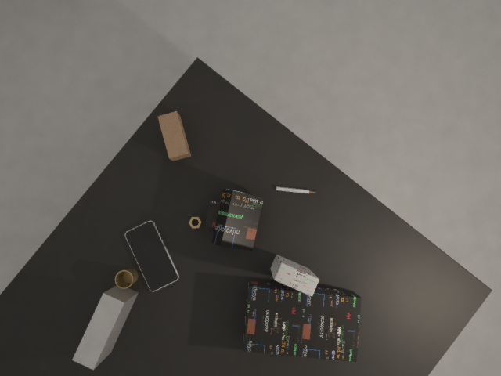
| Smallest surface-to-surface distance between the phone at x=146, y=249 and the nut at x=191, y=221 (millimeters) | 74mm |
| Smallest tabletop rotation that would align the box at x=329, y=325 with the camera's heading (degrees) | 85° |
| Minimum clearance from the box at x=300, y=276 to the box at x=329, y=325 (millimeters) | 8mm |
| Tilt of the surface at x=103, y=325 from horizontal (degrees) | 0° |
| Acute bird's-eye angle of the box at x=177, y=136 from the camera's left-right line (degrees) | 74° |
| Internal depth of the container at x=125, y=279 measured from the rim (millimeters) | 41mm |
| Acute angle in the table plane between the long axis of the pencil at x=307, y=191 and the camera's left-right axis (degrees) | 6° |
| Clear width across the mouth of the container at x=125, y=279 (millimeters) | 36mm |
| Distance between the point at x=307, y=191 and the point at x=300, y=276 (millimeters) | 223mm |
